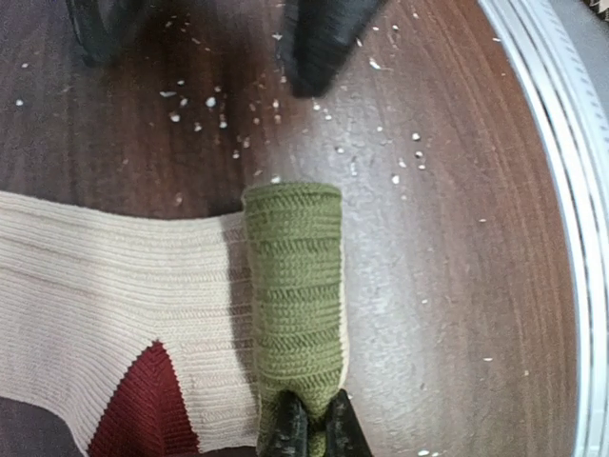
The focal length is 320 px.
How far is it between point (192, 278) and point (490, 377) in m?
0.136

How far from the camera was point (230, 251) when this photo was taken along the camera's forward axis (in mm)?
101

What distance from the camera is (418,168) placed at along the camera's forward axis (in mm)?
129

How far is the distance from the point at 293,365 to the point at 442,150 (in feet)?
0.366

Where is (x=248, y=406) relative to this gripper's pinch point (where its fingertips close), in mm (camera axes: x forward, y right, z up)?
(1, -22, -2)

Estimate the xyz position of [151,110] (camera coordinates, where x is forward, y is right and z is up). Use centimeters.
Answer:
(10.5, -6.1, 4.8)

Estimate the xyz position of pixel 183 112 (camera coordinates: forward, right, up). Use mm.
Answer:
(108, -49, 47)

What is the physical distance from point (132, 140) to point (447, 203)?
13.0cm

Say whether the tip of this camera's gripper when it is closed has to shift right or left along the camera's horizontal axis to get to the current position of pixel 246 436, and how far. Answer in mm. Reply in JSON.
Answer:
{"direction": "left", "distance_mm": 23}

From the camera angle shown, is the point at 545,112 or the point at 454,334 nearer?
the point at 454,334

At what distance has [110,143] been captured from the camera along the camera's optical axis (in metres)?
0.100

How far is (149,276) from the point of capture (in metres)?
0.094

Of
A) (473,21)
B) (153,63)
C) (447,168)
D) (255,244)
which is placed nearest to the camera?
(255,244)

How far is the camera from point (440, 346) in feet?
0.397

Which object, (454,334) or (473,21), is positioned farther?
(473,21)

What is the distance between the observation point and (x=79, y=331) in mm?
83

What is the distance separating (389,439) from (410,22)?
204 mm

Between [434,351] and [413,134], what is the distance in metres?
0.093

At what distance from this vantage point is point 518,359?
131 millimetres

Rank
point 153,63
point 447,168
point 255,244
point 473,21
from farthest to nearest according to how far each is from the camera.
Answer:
point 473,21
point 447,168
point 153,63
point 255,244

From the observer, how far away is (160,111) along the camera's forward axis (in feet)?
0.347

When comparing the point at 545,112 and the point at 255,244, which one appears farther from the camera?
the point at 545,112

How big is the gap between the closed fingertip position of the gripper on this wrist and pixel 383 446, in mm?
44

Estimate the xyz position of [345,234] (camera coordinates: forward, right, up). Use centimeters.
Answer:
(11.7, 1.2, 0.1)

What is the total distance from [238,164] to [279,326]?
0.200 ft

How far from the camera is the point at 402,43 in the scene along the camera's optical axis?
13.9 centimetres

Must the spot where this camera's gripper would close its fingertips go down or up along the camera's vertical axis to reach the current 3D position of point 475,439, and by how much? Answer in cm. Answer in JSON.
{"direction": "down", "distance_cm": 4.4}
